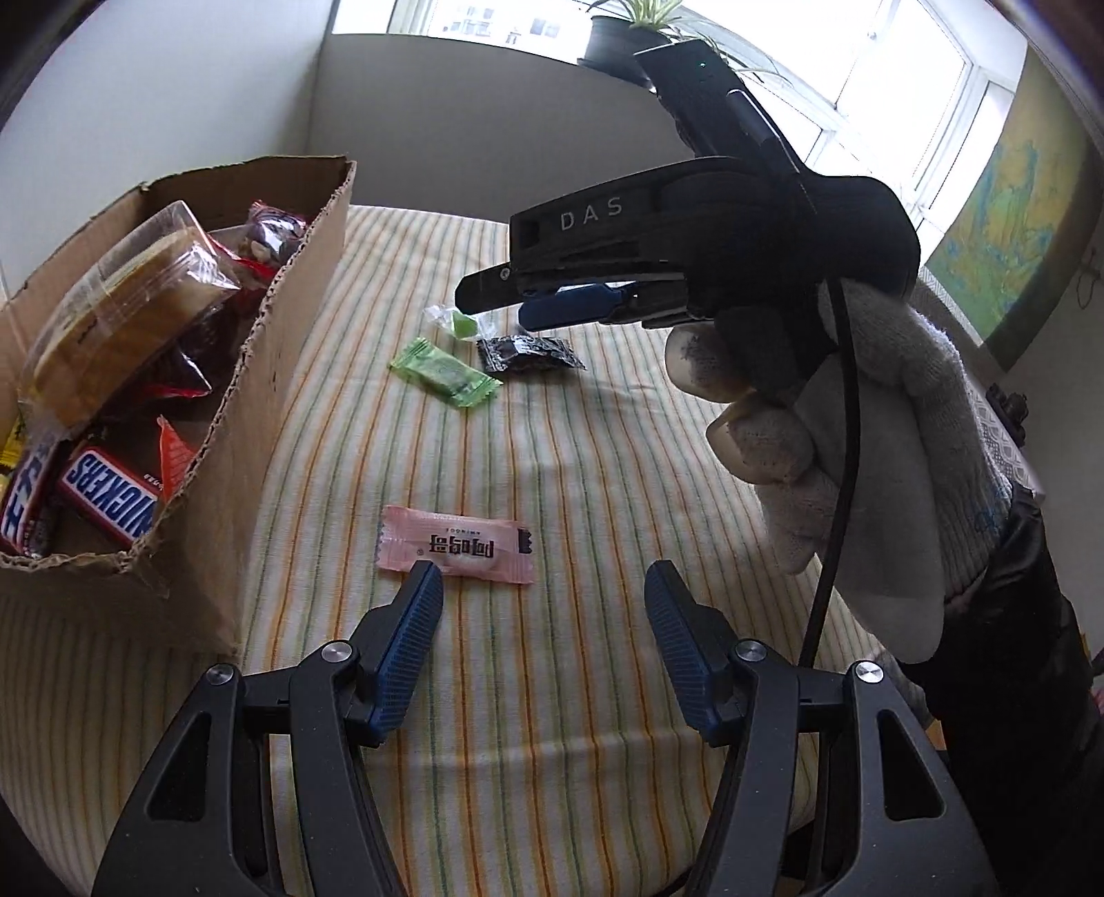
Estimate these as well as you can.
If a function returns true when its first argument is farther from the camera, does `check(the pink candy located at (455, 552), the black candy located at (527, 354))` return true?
no
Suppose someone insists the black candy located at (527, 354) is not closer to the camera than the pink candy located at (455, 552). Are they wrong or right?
right
